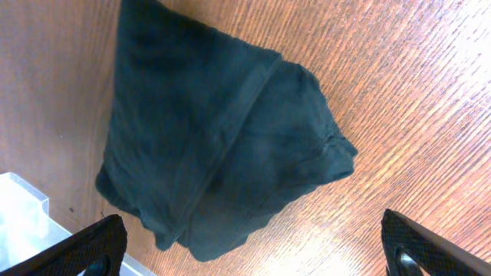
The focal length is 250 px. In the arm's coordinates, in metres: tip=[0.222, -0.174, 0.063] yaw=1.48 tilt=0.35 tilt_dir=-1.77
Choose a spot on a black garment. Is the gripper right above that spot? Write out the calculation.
Black garment: pixel (227, 142)
Spot straight below the gripper: (273, 168)
Error right in the image ≈ -0.025 m
Error up in the image ≈ 0.014 m
Image right, in the arm's axes = (cos(yaw), sin(yaw)) = (cos(1.48), sin(1.48)) = (0.091, 0.996)
Image up, in the arm's axes = (-sin(yaw), cos(yaw)) = (-0.996, 0.091)
Move = error right × image right + error up × image up = -0.025 × (0.091, 0.996) + 0.014 × (-0.996, 0.091) = (-0.016, -0.024) m
New position = tip + move = (0.222, -0.174) + (-0.016, -0.024) = (0.206, -0.198) m
Length of the move = √((-0.016)² + (-0.024)²) = 0.029 m
Lined up (within 0.02 m)? 0.029 ≥ 0.02, so no
